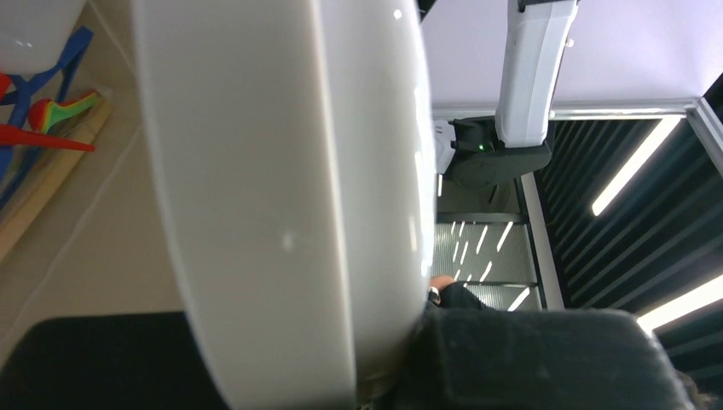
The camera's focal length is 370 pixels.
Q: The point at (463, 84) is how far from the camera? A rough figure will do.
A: 84 centimetres
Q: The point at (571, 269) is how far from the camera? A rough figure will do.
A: 360 centimetres
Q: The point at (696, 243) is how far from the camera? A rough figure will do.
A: 235 centimetres
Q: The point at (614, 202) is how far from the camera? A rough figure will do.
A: 306 centimetres
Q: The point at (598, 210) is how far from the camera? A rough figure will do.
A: 322 centimetres
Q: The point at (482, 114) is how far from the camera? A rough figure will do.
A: 88 centimetres
